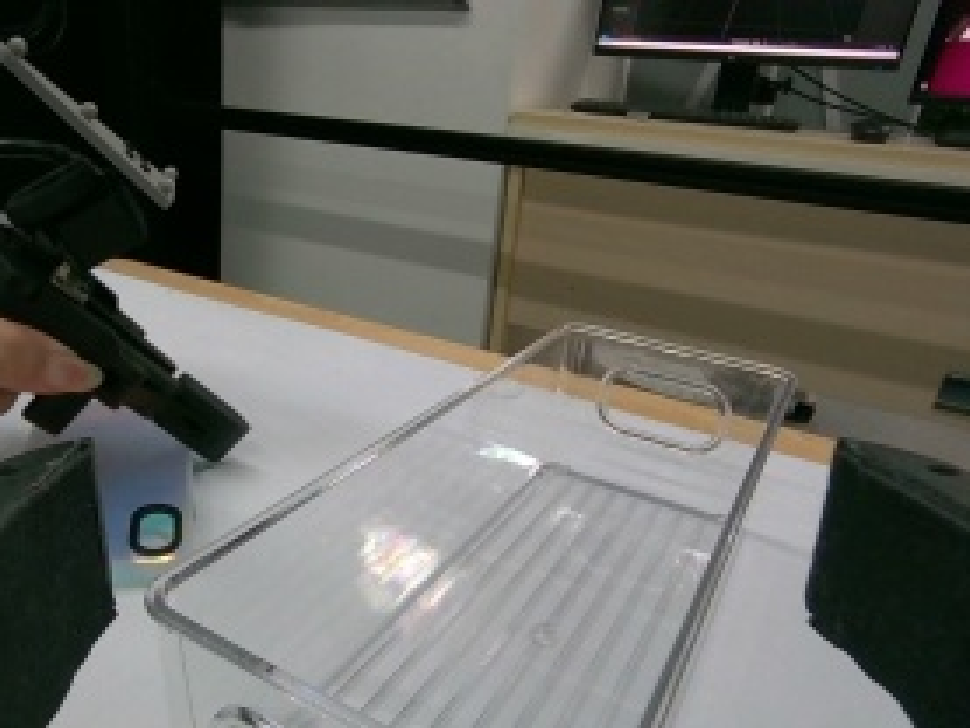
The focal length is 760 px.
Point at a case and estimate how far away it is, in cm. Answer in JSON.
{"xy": [435, 628], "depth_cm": 25.7}
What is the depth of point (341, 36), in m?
1.559
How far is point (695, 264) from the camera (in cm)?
138.6
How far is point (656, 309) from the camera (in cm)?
145.3
